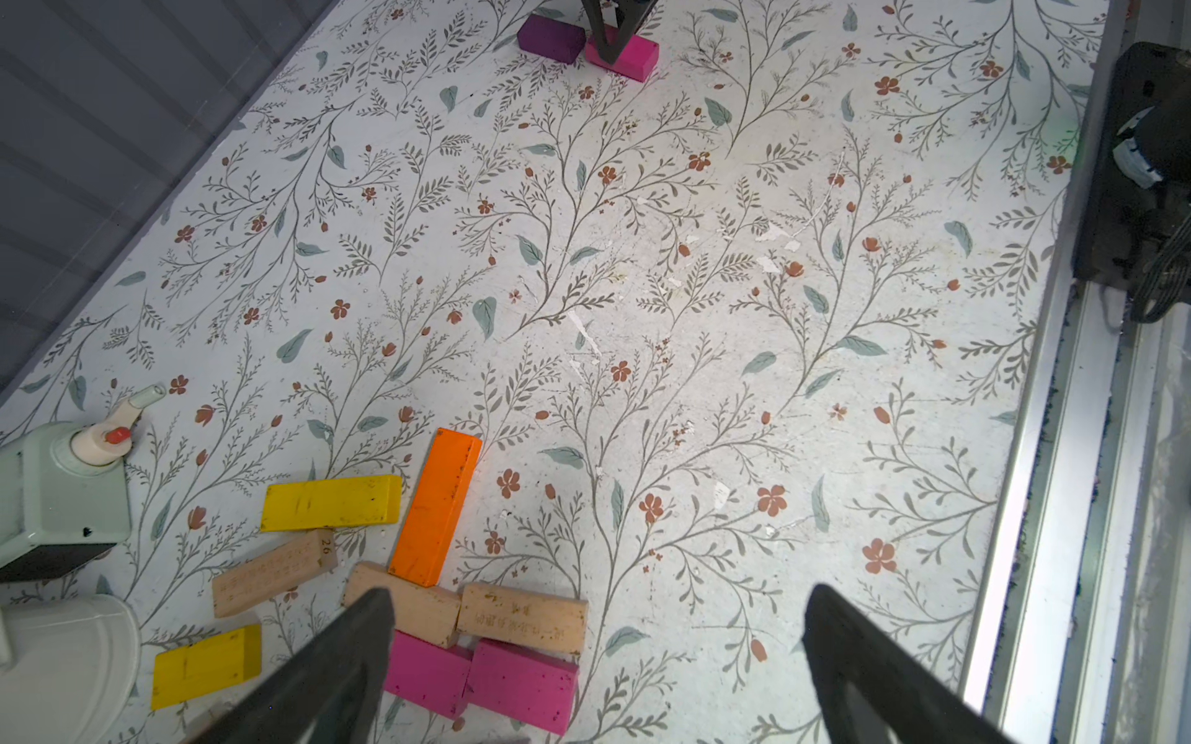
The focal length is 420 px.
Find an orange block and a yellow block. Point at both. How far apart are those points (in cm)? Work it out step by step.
Orange block: at (435, 505), depth ≈ 26.8 cm
Yellow block: at (331, 502), depth ≈ 27.5 cm
Gap across the image ≈ 7.2 cm
Depth gap = 27.5 − 26.8 = 0.7 cm
Straight-line distance = √(gap across the image² + depth gap²) = √(7.2² + 0.7²) = 7.2 cm
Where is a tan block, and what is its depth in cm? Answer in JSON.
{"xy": [522, 618], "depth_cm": 24.2}
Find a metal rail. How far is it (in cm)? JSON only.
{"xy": [1057, 451], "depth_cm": 24.5}
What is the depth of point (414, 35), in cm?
42.9
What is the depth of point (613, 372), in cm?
29.3
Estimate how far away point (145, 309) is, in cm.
36.4
